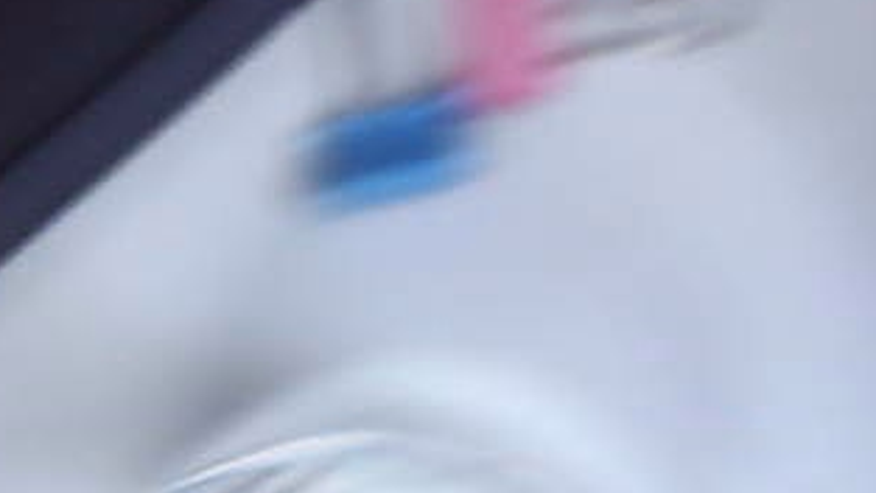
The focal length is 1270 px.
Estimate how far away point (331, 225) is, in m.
0.224
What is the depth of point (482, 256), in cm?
22.5
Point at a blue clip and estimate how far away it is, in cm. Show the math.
Pixel: (398, 149)
Edges: (311, 172), (468, 131)
Apparent size = √((468 - 311)² + (172 - 131)²) = 162 px
Actual size ≈ 2.8 cm
Depth = focal length × actual size / apparent size = 1270 × 2.8 / 162 = 22.0 cm
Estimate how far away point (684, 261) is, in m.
0.227
